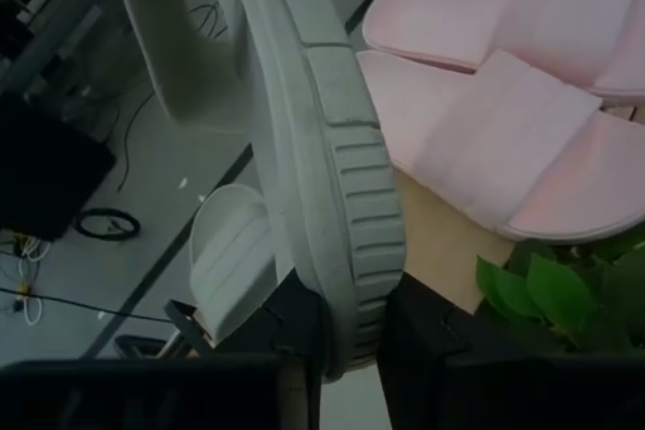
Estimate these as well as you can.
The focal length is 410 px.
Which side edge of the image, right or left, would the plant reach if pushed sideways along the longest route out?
Left.

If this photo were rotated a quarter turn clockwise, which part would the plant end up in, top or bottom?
Bottom.

